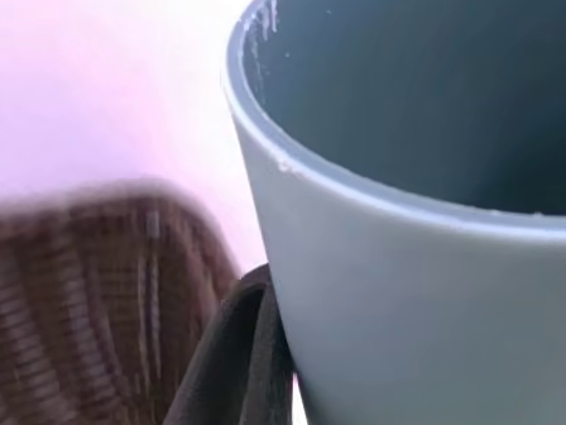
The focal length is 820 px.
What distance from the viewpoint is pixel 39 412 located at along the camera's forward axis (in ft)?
1.20

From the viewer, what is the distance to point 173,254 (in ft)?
1.06

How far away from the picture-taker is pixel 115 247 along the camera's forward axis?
13.68 inches

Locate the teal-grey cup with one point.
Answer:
(541, 386)

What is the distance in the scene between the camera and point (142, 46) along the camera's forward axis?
335 mm

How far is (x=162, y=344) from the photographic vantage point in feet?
1.15

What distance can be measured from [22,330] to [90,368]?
0.03 metres

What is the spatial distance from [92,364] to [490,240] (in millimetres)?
322

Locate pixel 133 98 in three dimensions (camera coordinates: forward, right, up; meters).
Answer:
(0.342, -0.055, 0.043)

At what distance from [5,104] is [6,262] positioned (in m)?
0.06

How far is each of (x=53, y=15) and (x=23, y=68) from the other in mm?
23

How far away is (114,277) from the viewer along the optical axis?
1.157 feet

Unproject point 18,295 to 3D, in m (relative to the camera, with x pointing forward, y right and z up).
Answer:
(0.350, -0.102, -0.034)

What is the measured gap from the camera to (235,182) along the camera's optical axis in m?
0.36

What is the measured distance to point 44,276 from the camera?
0.35m
